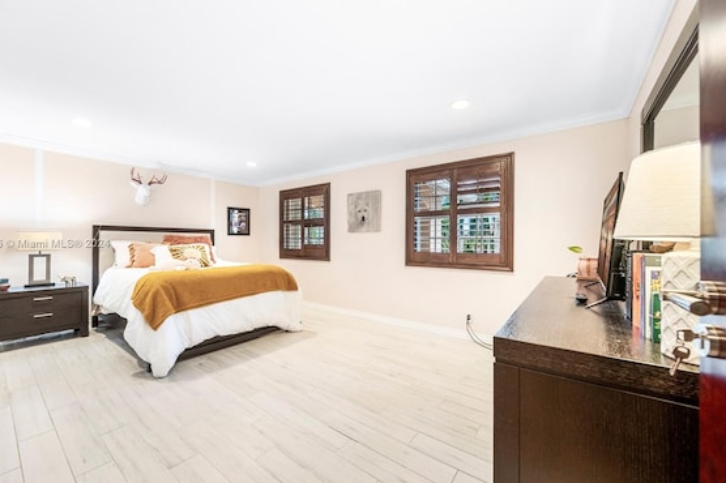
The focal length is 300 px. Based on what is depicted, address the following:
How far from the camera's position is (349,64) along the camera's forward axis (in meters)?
2.02

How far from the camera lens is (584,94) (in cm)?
245

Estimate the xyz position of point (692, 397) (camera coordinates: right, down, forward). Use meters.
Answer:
(0.64, 0.30, 0.59)

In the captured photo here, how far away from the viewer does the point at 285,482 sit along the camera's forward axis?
1431mm

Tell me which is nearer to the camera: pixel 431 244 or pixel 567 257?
pixel 567 257

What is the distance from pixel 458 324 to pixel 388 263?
3.88 ft

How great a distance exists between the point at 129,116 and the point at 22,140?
1695 mm

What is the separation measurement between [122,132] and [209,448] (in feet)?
10.7

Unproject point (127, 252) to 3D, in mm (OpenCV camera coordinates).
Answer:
(-3009, 143, 3843)

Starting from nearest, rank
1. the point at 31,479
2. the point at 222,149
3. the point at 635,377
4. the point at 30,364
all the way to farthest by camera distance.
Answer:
the point at 635,377, the point at 31,479, the point at 30,364, the point at 222,149

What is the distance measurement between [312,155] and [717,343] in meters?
4.11

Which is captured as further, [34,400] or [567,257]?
[567,257]

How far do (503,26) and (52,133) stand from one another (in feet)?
14.4

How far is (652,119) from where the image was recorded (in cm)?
194

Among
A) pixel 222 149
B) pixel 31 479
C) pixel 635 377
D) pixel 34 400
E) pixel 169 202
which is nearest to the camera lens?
pixel 635 377

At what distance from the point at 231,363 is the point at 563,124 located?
12.6 ft

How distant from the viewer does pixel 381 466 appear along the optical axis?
5.04 feet

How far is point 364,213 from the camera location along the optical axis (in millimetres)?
4348

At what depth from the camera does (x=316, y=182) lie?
16.3ft

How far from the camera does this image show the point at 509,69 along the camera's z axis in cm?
210

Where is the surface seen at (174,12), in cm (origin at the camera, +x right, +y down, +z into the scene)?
(-97, -118, 157)

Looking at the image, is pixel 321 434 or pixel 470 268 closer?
pixel 321 434

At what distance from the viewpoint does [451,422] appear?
1.90 meters
